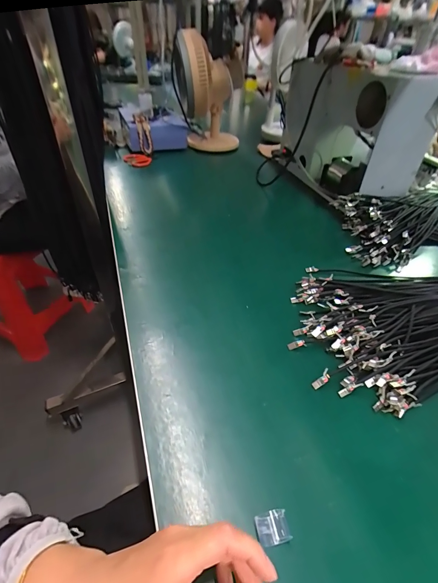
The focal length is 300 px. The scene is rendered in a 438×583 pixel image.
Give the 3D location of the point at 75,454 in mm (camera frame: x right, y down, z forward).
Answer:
(-495, 564, 1034)

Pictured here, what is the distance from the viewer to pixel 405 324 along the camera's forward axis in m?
0.439

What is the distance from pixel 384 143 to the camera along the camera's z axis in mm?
623

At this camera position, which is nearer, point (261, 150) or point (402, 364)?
point (402, 364)

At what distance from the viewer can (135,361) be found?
1.329 ft

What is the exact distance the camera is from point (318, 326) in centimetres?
43.1

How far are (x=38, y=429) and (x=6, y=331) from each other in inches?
15.53

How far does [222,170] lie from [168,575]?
3.415 ft

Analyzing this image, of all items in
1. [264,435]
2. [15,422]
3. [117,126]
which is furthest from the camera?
[117,126]

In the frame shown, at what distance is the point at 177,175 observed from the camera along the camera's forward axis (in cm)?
96.6

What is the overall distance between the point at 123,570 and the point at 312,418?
0.235 metres

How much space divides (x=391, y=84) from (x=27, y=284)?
1656 millimetres

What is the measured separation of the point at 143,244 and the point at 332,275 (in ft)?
1.221

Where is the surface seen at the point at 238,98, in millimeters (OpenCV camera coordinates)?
(128, -1280, 1984)

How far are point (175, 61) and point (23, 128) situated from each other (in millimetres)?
549

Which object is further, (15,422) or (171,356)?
(15,422)

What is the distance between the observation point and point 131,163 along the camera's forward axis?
0.913m

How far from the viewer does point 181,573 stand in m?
0.190

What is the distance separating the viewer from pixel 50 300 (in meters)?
1.595

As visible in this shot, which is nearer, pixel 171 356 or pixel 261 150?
pixel 171 356

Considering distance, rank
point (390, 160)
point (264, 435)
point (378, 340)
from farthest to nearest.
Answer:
1. point (390, 160)
2. point (378, 340)
3. point (264, 435)

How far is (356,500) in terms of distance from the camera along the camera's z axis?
0.296 m

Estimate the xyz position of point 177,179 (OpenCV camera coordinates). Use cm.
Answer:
(-13.6, -36.3, 96.9)
